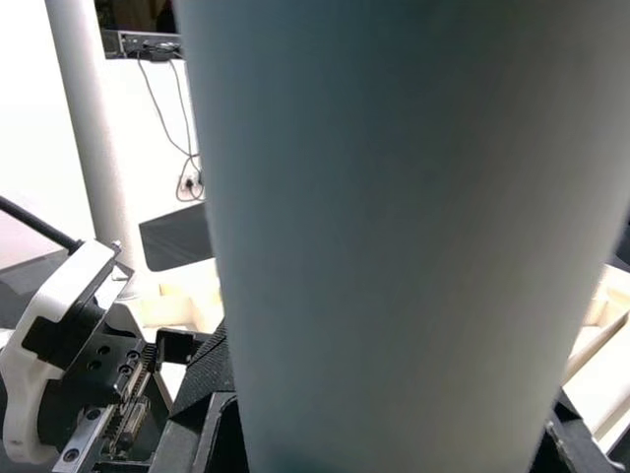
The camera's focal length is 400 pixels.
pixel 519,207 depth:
4.1 centimeters
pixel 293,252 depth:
4.7 centimeters
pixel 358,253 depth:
4.4 centimeters
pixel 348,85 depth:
3.8 centimeters
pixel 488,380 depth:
5.2 centimeters
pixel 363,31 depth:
3.6 centimeters
